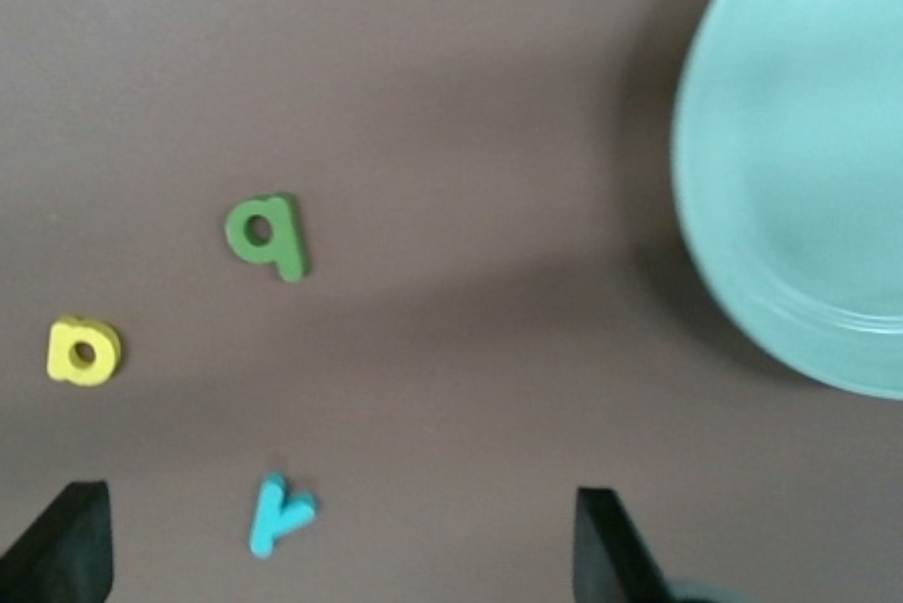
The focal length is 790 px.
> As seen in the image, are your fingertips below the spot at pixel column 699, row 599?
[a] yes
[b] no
[b] no
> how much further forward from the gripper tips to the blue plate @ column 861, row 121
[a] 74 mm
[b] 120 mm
[b] 120 mm
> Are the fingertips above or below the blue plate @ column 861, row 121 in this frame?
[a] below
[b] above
[a] below
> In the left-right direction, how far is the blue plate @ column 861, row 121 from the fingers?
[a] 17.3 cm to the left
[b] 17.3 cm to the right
[b] 17.3 cm to the right
